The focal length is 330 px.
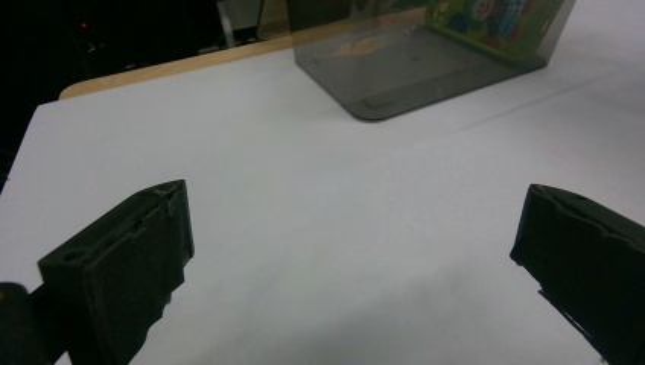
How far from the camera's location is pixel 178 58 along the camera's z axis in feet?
5.17

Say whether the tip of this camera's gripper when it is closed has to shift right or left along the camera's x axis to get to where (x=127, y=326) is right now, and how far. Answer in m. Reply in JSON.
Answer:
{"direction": "left", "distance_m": 0.049}

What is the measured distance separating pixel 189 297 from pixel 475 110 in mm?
261

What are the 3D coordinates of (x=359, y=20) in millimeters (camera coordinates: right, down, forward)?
(26, -112, 226)

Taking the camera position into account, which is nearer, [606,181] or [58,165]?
[606,181]

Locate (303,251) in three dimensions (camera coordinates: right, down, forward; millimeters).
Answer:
(-11, 39, 189)

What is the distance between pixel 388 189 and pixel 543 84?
8.21 inches

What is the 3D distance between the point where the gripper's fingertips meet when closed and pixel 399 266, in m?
0.08

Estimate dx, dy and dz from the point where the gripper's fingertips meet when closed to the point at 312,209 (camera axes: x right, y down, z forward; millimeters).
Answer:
(-16, 9, 99)

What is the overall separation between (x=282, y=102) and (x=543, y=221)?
26.6cm

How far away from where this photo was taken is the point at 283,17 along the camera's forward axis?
0.42m

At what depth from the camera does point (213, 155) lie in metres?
0.26

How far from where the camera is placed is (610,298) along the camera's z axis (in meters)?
0.06

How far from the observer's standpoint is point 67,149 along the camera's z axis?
27.8 centimetres

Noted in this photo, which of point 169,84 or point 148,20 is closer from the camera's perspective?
point 169,84

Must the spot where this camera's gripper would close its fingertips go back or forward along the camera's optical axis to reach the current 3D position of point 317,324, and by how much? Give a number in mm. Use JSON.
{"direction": "forward", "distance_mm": 45}

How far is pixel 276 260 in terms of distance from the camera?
18.6 centimetres

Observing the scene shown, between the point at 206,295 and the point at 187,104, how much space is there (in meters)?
0.21

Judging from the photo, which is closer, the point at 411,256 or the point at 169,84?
the point at 411,256

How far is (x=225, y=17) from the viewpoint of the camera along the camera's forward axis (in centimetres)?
152.0

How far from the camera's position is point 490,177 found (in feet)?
0.73

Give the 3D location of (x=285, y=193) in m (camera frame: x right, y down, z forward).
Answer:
(-0.025, 0.007, 0.224)

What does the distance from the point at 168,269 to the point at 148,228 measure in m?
0.01

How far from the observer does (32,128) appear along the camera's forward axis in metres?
0.31

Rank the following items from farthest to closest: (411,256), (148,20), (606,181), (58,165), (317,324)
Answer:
1. (148,20)
2. (58,165)
3. (606,181)
4. (411,256)
5. (317,324)

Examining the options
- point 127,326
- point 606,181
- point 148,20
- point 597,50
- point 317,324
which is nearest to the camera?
point 127,326

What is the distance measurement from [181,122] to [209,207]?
0.12m
